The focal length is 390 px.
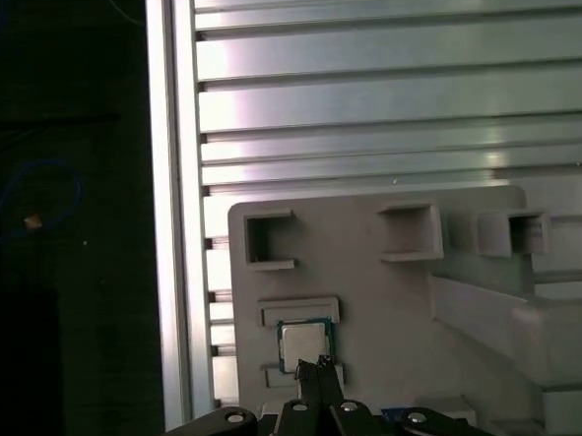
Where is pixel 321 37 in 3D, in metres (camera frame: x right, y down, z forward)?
(0.023, -0.137, 0.298)

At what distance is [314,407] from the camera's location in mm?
109

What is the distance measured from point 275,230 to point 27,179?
1.187 m

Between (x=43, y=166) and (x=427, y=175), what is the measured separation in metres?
1.227

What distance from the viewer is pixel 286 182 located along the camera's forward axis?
29.5 centimetres

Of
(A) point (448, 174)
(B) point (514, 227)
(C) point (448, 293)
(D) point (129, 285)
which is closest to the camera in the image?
(C) point (448, 293)

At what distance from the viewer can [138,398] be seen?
3.674ft

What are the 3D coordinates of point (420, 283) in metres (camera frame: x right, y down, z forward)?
(0.094, 0.048, 0.279)

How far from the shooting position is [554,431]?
0.909 ft

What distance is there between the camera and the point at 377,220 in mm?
282

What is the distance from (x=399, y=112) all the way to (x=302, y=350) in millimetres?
188

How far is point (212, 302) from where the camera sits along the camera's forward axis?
0.953 feet

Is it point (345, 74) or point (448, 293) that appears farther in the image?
point (345, 74)

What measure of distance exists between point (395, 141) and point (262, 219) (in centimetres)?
11.6

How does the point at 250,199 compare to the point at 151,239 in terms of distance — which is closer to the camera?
the point at 250,199

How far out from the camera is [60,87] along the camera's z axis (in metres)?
1.182

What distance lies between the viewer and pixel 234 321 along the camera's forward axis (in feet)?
0.925
